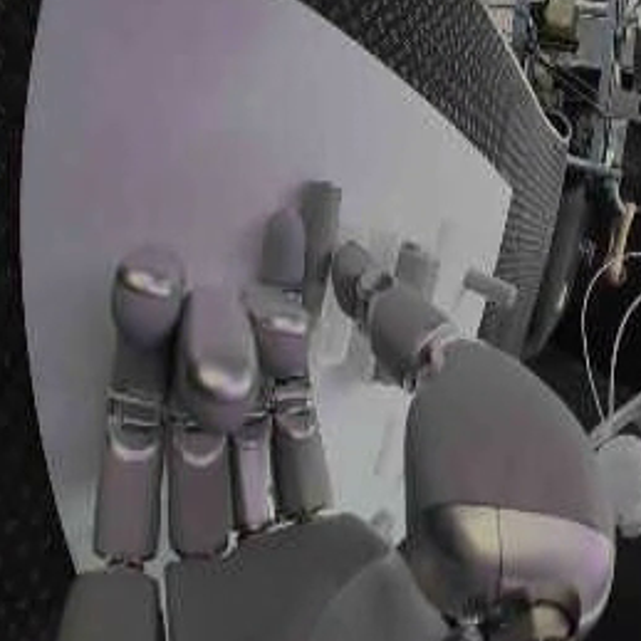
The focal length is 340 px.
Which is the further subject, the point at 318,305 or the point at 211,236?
the point at 318,305

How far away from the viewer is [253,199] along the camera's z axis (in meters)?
0.123

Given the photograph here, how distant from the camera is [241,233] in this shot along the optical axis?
125 millimetres

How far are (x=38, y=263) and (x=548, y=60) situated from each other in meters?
1.471

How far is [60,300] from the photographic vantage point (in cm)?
8.6

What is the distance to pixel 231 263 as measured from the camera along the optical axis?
4.94 inches

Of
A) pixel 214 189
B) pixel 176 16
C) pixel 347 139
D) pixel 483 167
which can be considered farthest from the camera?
pixel 483 167

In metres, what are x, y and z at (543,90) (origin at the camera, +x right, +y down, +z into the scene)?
(0.866, -0.731, 1.010)

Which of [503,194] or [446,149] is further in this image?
[503,194]

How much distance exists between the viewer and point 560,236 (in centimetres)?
111.2

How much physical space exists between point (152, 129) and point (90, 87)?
0.022 meters

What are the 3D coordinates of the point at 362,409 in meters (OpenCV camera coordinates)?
(0.028, 0.048, 0.221)

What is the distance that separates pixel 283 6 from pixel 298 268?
0.084 meters

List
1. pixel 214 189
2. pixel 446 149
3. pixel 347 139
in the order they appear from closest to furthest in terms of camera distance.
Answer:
pixel 214 189 → pixel 347 139 → pixel 446 149

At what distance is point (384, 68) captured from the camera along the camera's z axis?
0.148m

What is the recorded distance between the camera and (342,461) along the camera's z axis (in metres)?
0.224

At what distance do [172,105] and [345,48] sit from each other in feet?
0.263

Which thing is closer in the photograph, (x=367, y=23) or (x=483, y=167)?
(x=367, y=23)

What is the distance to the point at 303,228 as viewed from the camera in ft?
0.439

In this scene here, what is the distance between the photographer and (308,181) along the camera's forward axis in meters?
0.138

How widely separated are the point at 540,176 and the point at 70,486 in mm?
562

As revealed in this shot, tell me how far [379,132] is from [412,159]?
0.109 ft

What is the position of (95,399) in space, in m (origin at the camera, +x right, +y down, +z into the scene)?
(-0.080, 0.022, 0.102)
